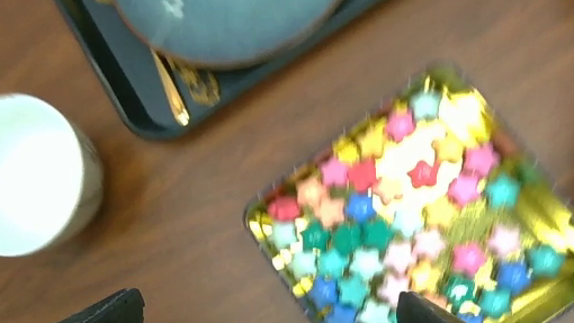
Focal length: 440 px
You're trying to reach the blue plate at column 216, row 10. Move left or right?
Left
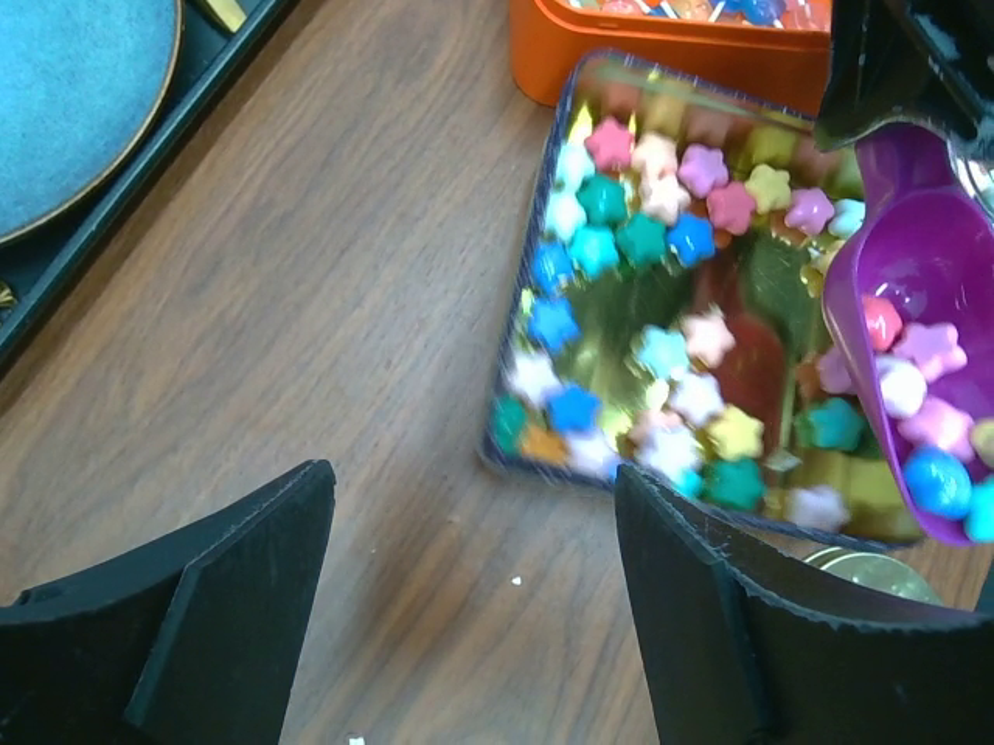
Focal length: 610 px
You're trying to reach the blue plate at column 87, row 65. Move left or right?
Left
